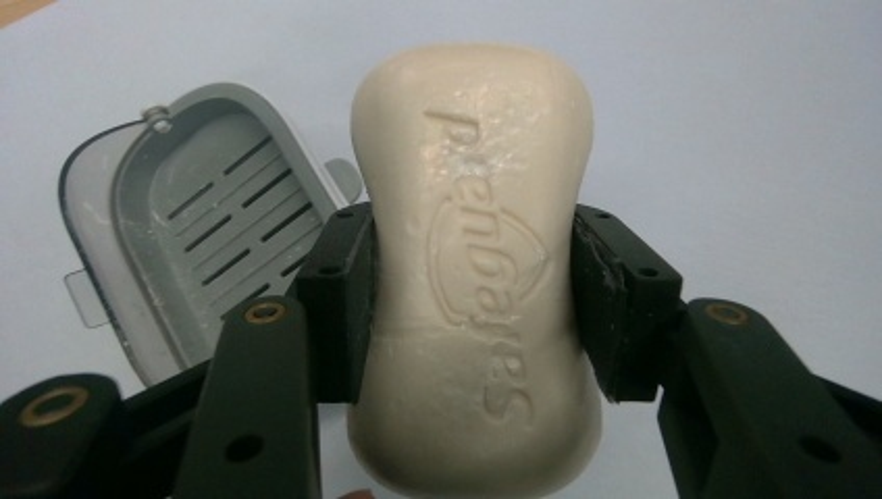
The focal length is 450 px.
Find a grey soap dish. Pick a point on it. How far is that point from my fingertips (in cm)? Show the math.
Where the fingertips would meet: at (461, 230), depth ≈ 10.8 cm
Grey soap dish: at (200, 198), depth ≈ 18.4 cm
Ahead = object depth - fingertip depth = 18.4 - 10.8 = 7.6 cm
Right of the fingertips ≈ -10.3 cm
Down from the fingertips ≈ -1.6 cm
Distance = √(ahead² + right² + down²) = √(7.6² + (-10.3)² + (-1.6)²) = 12.9 cm
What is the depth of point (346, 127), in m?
0.22
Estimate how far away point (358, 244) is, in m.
0.09
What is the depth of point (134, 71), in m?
0.22
